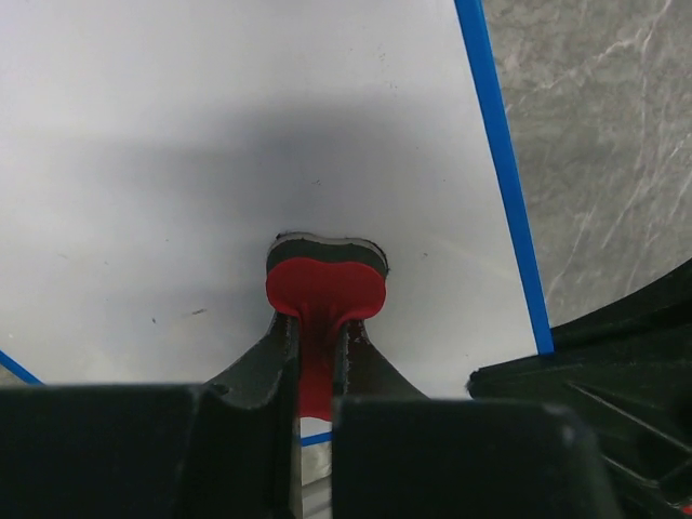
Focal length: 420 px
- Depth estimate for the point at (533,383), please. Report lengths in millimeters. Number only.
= 164
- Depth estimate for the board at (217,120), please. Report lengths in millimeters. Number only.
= 111
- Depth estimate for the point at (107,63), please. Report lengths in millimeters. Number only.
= 104
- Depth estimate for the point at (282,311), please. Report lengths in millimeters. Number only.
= 125
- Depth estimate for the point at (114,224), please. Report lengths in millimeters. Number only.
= 133
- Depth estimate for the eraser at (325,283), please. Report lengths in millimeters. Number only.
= 123
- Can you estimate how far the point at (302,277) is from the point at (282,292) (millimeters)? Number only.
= 8
